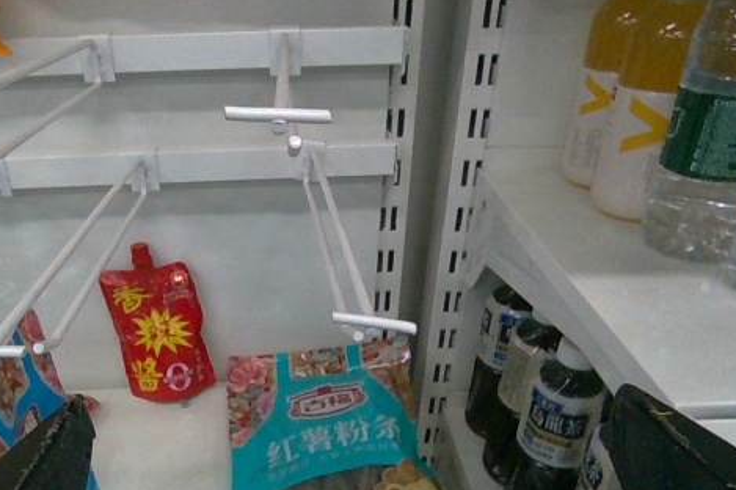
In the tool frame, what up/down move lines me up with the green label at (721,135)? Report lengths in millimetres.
down 47

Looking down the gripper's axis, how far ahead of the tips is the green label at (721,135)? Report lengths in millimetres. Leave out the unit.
308

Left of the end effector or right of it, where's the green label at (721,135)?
right

